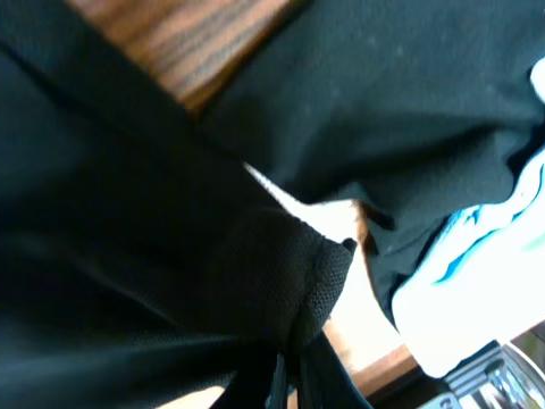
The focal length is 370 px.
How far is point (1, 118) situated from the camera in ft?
0.388

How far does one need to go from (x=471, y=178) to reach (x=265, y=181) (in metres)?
0.085

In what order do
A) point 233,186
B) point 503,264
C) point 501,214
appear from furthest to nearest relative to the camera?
point 503,264, point 501,214, point 233,186

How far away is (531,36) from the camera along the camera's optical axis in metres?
0.139

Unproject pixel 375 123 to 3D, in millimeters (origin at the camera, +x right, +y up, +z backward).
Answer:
(43, 34, -150)

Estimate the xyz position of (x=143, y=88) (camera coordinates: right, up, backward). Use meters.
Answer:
(-0.042, 0.038, -0.122)

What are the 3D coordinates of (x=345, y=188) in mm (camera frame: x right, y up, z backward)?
(29, 6, -143)

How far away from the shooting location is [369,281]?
0.216 meters

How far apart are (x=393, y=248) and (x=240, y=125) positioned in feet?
0.314

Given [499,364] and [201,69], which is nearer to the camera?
[201,69]

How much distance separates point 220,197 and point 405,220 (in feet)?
0.234

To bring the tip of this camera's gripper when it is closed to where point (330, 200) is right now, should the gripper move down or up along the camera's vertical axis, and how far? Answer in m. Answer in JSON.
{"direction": "up", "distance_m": 0.036}

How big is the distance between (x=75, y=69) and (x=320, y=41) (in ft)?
0.262

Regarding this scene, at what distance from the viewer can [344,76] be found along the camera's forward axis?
137mm

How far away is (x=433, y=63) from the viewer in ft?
0.461

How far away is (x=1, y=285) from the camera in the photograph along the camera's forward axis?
0.471 feet

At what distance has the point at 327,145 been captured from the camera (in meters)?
0.151

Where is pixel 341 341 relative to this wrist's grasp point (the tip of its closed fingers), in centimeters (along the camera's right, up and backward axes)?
(4.1, -5.7, -14.9)

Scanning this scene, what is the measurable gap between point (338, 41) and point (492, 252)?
0.483ft

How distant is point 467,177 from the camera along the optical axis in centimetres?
14.6

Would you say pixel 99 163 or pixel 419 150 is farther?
pixel 419 150

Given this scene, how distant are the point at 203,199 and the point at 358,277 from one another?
109mm

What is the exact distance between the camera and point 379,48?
0.439ft

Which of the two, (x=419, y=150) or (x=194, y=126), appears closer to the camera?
(x=194, y=126)

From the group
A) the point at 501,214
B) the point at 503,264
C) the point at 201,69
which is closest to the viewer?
the point at 201,69

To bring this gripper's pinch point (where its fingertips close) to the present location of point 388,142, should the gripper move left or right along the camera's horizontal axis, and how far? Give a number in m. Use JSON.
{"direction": "right", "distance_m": 0.046}

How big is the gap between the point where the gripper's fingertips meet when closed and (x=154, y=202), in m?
0.079
